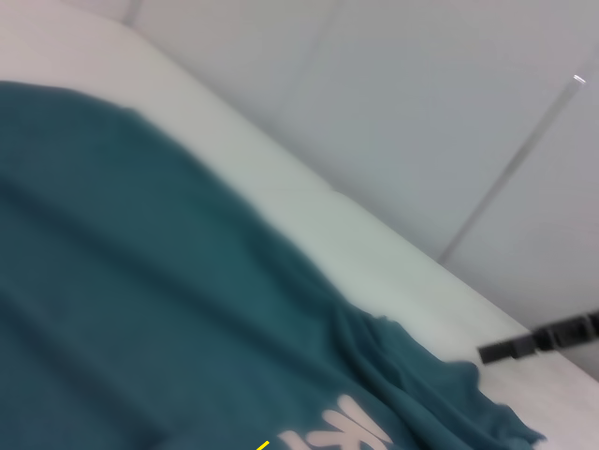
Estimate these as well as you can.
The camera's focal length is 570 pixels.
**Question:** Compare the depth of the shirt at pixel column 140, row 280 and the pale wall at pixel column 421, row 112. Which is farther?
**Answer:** the pale wall

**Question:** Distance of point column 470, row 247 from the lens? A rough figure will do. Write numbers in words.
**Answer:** eighty-six centimetres

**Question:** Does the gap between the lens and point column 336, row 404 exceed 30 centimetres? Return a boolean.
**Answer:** true

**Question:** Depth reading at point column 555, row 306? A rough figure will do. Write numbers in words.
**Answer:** eighty-one centimetres

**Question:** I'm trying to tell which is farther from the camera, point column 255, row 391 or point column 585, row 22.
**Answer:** point column 585, row 22

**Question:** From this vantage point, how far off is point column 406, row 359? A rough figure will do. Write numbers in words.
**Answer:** forty-nine centimetres

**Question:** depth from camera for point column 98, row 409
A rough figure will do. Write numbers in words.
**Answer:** twenty-nine centimetres

